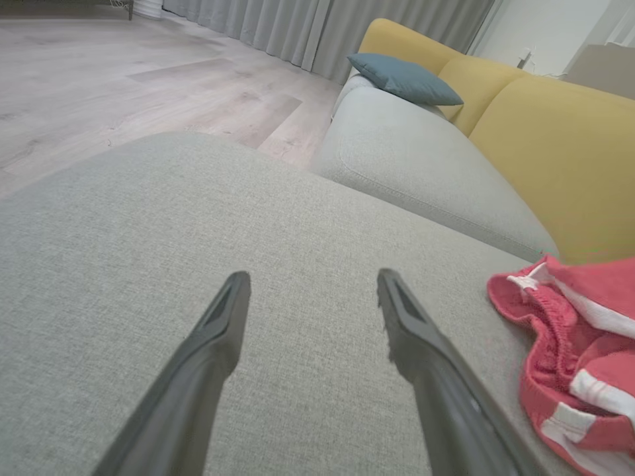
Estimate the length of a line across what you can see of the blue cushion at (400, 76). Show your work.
Actual span ≈ 64.1 cm
Edges: (350, 55), (462, 104)
Span in the image = sqrt((462 - 350)^2 + (104 - 55)^2) = 122 px
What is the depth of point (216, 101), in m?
1.627
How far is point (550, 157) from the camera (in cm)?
90.4
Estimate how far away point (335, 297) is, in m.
0.253
